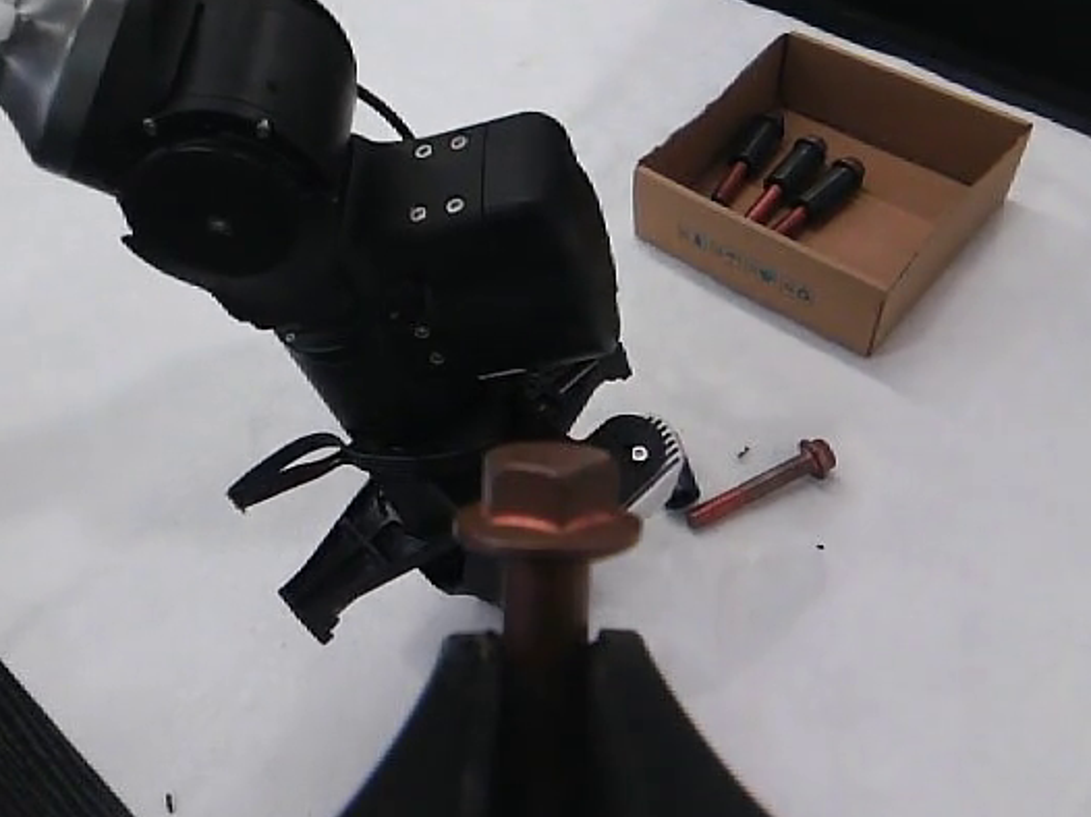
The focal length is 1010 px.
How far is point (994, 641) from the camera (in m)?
0.421
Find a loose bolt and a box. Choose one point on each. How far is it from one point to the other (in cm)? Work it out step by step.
Loose bolt: pixel (762, 482), depth: about 46.3 cm
Box: pixel (778, 276), depth: about 50.8 cm
Offset across the image: about 10.1 cm
Depth offset = 50.8 - 46.3 = 4.5 cm
Straight-line distance = sqrt(offset across the image^2 + depth offset^2) = sqrt(10.1^2 + 4.5^2) = 11.1 cm
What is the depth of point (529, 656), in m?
0.098
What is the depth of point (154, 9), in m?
0.239
